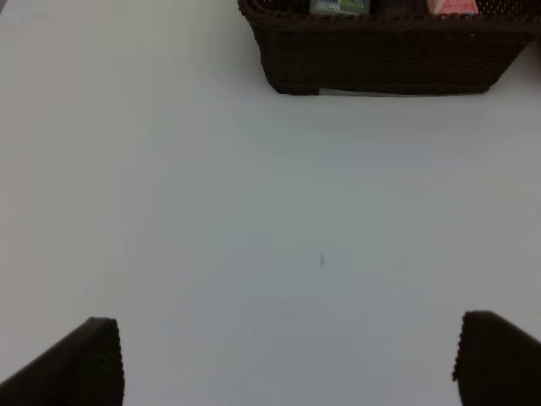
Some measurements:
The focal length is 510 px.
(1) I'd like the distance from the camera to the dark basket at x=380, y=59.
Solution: 48.8 centimeters
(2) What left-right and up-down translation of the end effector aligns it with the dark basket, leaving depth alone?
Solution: right: 9.9 centimeters, up: 1.2 centimeters
